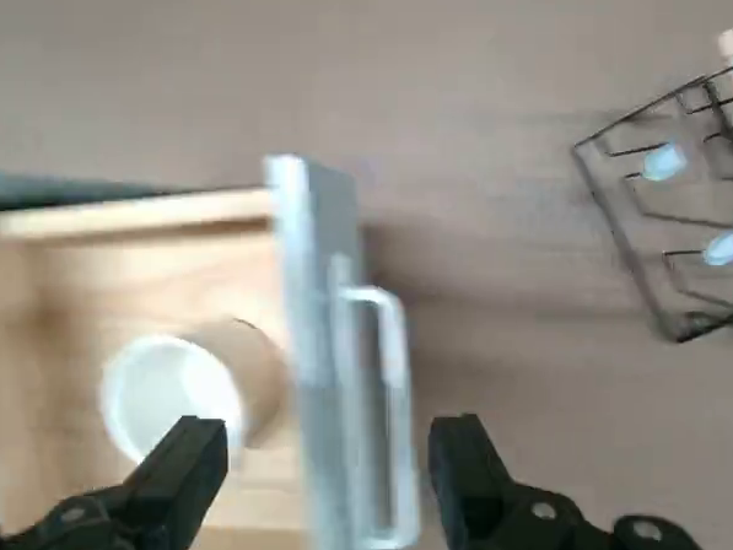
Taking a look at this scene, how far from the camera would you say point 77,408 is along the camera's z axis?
0.429 metres

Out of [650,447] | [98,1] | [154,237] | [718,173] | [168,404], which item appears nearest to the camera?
[168,404]

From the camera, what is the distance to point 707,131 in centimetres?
45.3

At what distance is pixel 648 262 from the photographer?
18.84 inches

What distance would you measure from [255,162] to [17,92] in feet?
1.070

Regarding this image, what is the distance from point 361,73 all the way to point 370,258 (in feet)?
0.651

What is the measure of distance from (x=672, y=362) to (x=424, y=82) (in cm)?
38.6

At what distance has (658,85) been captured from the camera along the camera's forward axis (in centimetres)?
45.5

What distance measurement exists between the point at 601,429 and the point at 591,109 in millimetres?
333

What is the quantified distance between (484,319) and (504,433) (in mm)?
132

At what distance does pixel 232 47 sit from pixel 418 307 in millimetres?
356

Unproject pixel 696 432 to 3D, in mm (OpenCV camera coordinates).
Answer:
(343, 164, 493)

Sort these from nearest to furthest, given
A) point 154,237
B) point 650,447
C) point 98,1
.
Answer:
1. point 154,237
2. point 650,447
3. point 98,1

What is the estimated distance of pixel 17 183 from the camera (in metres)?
0.324

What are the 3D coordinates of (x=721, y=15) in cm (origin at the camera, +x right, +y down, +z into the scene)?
(32.7, -23.9, 43.8)

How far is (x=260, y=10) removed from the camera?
51.4 centimetres

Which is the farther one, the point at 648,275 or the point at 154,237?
the point at 648,275

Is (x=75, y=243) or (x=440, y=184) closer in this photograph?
(x=75, y=243)

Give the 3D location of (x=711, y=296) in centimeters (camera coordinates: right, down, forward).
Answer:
(34.4, 2.1, 47.3)

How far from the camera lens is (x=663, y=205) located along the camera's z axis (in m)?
0.469

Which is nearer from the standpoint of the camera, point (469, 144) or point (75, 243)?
point (75, 243)

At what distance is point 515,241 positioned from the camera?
499 mm

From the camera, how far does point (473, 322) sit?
51.9 cm
